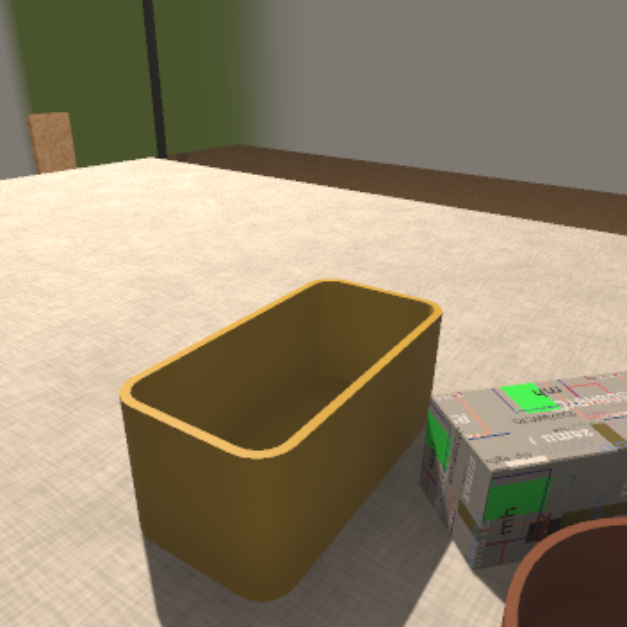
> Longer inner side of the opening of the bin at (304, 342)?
0.176 m
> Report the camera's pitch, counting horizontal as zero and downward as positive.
24 degrees
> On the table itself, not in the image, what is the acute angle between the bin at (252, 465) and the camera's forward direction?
33 degrees
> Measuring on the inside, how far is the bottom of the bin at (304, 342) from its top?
0.074 m
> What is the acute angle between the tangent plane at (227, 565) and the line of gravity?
0 degrees
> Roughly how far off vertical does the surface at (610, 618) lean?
90 degrees
